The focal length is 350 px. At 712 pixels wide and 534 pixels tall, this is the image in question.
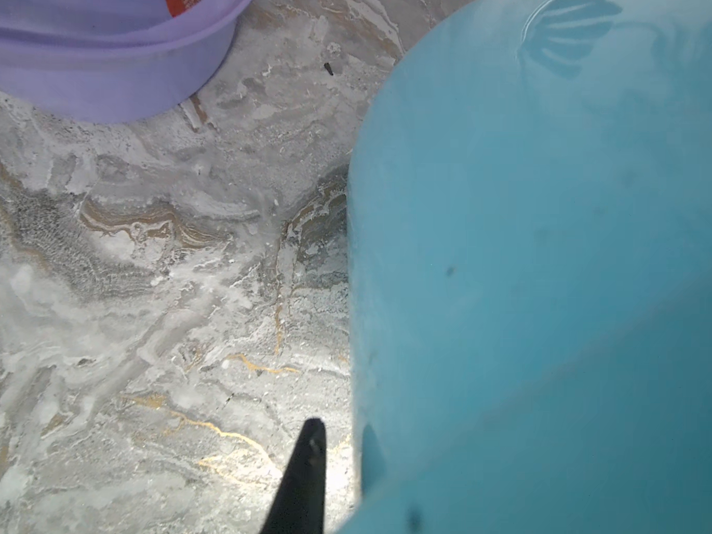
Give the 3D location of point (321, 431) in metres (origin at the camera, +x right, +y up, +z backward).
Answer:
(-0.009, -0.039, -0.092)

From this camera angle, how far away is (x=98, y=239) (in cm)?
19.7

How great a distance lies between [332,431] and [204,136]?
189 millimetres

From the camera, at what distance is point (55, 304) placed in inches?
7.55

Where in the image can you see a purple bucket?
(41, 55)

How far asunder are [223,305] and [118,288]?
0.059 m

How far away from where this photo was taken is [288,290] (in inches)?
8.63

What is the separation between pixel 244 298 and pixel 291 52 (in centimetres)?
15.3

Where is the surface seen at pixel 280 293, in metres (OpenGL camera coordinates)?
(-0.048, -0.015, -0.218)

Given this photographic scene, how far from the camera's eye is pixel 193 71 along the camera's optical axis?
0.612 ft

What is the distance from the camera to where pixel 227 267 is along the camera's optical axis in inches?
8.34

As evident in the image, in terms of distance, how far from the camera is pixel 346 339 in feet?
0.740

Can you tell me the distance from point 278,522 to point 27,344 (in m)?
0.205

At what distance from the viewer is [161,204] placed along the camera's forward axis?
20.4cm

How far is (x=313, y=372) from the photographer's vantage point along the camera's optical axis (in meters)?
0.221
